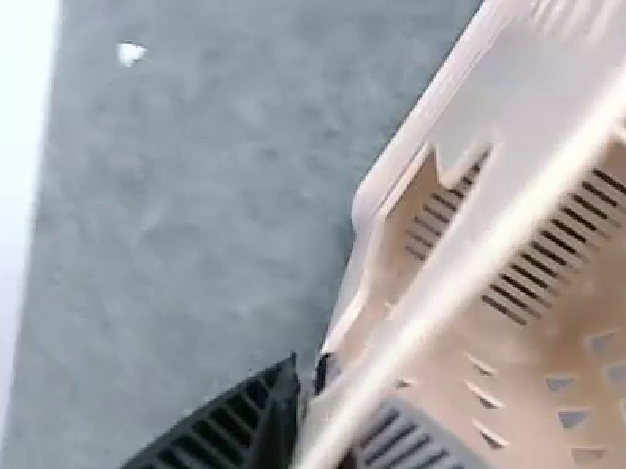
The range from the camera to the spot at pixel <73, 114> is 337 millimeters.
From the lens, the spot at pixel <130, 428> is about 344 millimeters away.
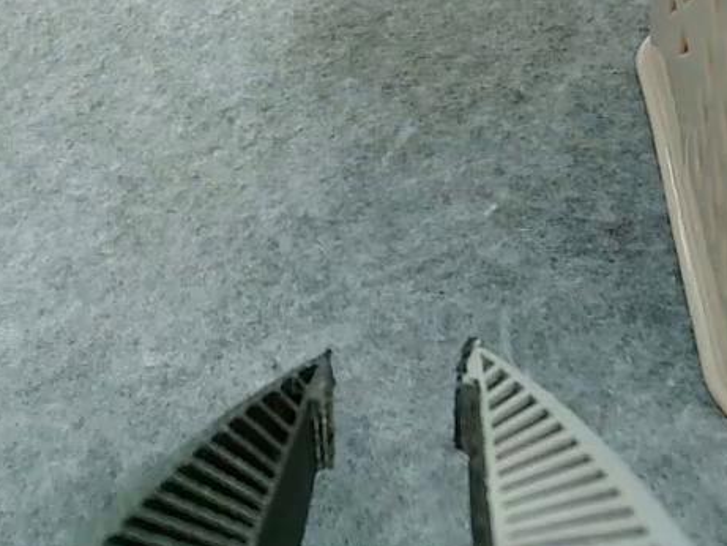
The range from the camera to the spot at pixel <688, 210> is 182 millimeters.
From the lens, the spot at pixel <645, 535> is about 83 millimeters away.
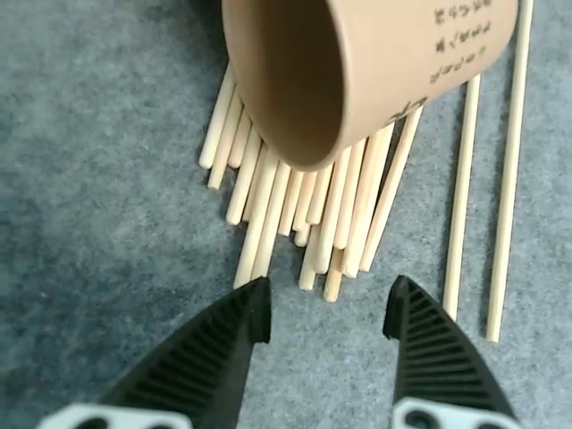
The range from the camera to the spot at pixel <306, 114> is 164 millimeters.
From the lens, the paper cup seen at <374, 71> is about 111 millimeters away.
